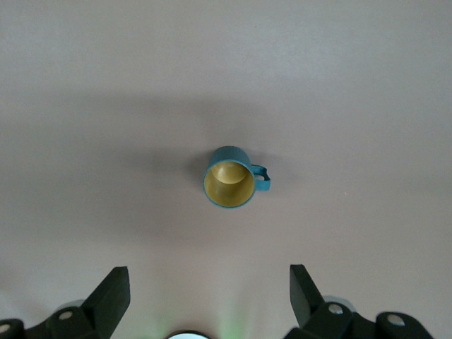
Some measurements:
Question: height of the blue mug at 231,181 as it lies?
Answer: 7.2 cm

